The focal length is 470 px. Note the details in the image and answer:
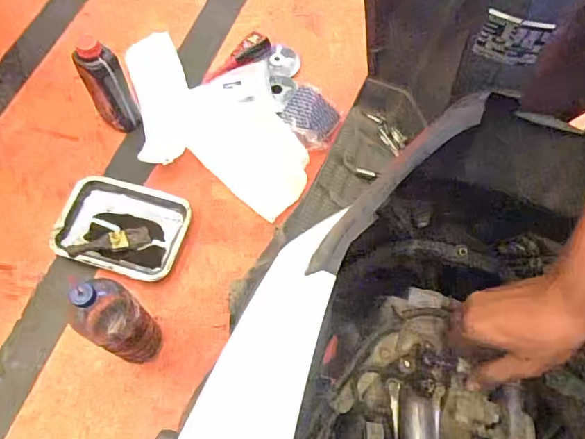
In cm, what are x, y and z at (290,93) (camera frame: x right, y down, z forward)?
(-0.5, -31.0, 115.2)

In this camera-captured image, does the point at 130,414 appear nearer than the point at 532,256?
No

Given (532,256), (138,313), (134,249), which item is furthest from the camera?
(134,249)

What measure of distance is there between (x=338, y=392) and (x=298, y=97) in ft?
2.503

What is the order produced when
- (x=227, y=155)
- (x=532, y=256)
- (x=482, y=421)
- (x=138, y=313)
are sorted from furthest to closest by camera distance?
(x=227, y=155) → (x=138, y=313) → (x=532, y=256) → (x=482, y=421)

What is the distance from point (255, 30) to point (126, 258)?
0.688 m

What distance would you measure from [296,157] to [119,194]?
0.404 metres

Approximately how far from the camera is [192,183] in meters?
1.027

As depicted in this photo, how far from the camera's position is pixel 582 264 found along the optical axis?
0.339m

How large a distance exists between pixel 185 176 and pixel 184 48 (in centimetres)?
65.1

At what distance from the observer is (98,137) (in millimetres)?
1135

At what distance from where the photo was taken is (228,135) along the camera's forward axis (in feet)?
3.653

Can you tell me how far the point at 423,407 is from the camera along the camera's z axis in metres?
0.436

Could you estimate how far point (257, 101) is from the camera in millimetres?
1121

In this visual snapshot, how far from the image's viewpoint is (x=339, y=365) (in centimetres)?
55.2

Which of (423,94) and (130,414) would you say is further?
(130,414)

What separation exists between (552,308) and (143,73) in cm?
104.7

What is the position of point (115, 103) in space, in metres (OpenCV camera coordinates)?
(-0.390, -0.256, 1.034)

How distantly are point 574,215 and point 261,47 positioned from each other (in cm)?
96.8

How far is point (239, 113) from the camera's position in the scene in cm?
112.0

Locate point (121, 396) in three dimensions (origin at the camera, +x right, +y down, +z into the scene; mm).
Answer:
(-319, 330, 876)

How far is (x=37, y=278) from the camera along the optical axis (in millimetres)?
997

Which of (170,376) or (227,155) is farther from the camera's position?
(227,155)
